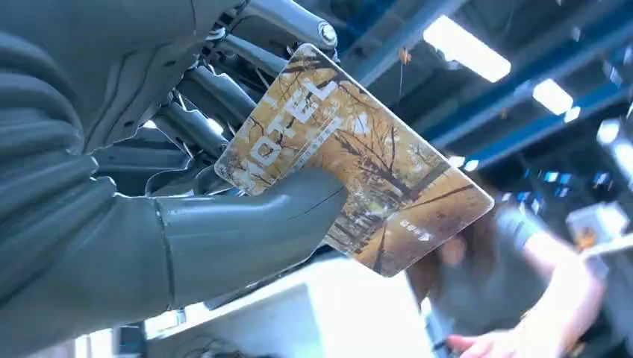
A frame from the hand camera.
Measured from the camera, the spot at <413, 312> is 527 millimeters away.
